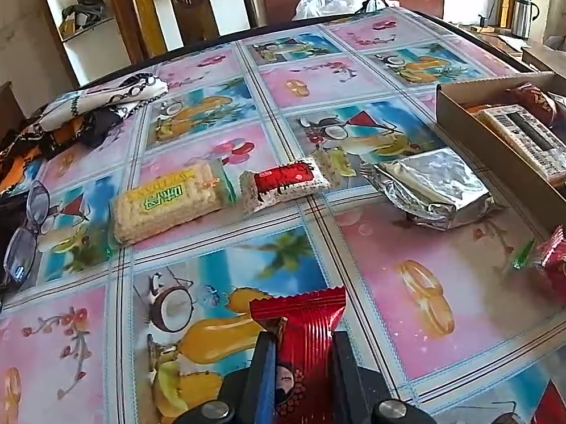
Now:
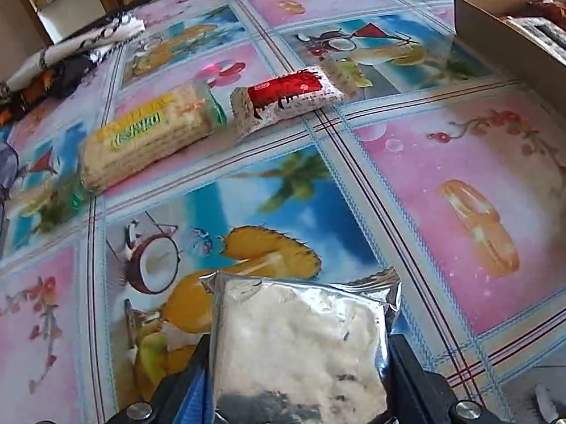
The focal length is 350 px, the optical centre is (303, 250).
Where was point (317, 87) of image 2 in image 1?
[309, 177]
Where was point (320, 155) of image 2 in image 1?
[307, 235]
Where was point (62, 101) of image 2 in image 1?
[91, 150]
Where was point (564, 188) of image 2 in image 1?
[505, 266]
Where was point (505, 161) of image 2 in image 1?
[456, 244]
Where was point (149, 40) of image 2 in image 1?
[171, 103]
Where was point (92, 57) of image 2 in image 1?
[120, 112]
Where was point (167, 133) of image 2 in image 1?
[188, 204]
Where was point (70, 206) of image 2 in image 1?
[101, 252]
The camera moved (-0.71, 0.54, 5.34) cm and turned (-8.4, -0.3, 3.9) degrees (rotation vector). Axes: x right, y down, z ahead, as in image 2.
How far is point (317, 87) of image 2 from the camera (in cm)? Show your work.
Match in image 1: (309, 177)
Lens distortion: too large to triangulate
Depth ≈ 18.9 cm
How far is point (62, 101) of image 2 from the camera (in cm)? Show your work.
Match in image 1: (91, 150)
Lens distortion: too large to triangulate
Depth ≈ 28.9 cm
